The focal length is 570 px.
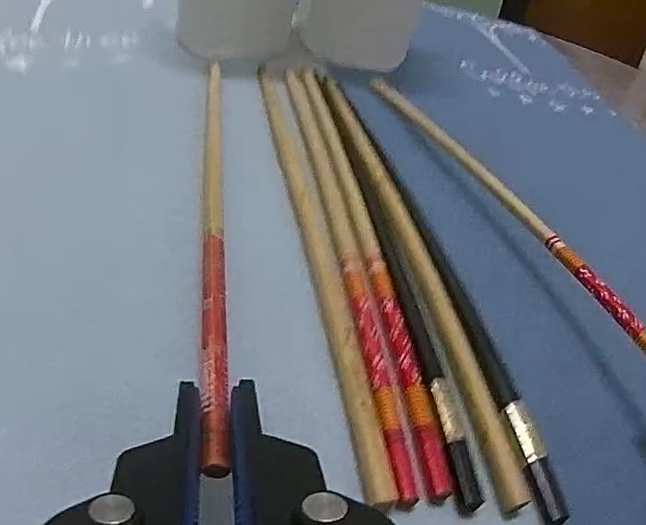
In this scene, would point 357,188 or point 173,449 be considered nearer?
point 173,449

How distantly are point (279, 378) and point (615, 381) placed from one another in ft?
0.421

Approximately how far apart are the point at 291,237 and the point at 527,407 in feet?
0.337

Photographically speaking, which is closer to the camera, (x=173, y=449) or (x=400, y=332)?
(x=173, y=449)

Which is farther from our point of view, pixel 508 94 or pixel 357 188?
pixel 508 94

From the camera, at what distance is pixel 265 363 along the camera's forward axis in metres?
0.164

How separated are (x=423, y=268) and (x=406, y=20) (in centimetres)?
18.6

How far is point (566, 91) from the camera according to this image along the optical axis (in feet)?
1.282

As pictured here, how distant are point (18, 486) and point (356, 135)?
0.668 feet

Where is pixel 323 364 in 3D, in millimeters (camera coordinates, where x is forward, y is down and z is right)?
(169, 31, 1)

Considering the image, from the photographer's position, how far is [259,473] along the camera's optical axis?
0.287 feet

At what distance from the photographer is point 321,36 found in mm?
319

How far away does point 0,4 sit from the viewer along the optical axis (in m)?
0.312

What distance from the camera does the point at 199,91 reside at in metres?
0.269

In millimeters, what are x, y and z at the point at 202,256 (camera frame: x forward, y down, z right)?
(180, -2, -39)

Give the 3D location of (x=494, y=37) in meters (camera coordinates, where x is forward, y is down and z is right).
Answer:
(0.437, -0.185, 0.151)

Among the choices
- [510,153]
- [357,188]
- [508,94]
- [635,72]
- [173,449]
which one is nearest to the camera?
[173,449]

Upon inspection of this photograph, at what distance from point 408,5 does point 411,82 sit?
1.86 inches

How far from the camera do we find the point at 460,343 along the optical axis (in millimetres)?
179

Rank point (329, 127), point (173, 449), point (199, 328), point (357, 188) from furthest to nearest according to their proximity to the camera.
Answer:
point (329, 127)
point (357, 188)
point (199, 328)
point (173, 449)

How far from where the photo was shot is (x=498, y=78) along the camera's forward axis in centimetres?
37.0

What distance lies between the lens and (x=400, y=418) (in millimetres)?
156

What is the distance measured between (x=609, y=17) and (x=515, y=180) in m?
2.666
